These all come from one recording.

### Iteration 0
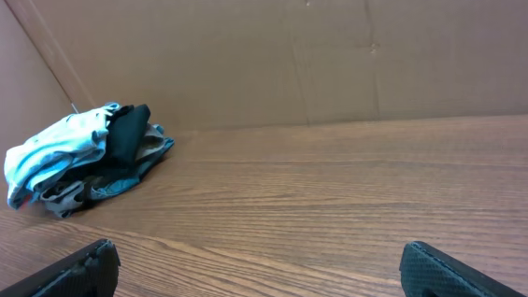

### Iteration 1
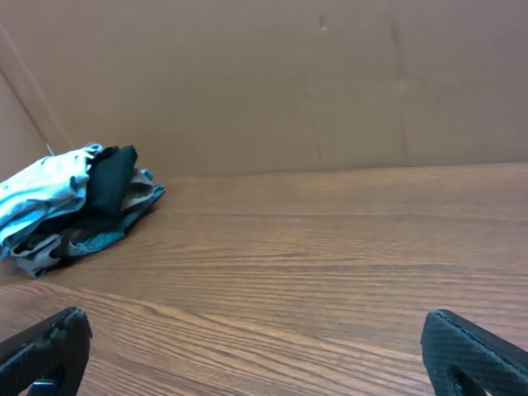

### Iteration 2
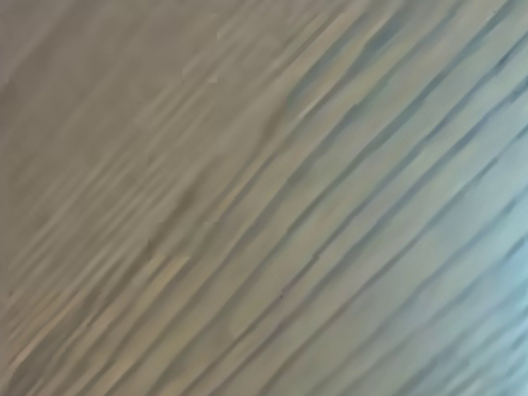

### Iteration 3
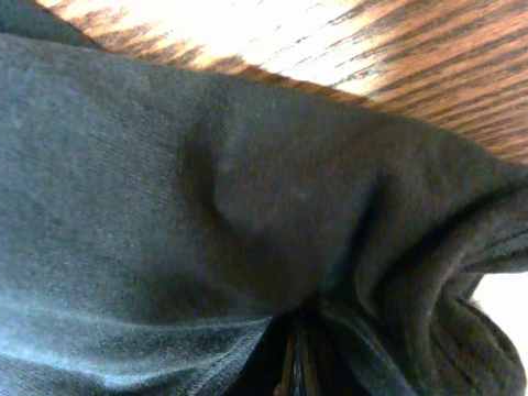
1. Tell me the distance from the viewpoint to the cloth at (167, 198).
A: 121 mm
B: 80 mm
B
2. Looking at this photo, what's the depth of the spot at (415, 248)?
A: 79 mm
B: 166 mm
A
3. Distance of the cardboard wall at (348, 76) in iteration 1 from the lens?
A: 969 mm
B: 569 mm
B
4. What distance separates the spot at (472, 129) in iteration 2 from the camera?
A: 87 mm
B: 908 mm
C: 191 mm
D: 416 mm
C
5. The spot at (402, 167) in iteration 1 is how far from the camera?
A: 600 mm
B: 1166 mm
A
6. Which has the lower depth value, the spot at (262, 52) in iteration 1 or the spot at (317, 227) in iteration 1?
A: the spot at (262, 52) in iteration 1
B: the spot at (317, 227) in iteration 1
B
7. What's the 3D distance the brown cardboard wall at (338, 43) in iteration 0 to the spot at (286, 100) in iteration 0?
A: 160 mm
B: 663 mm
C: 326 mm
A
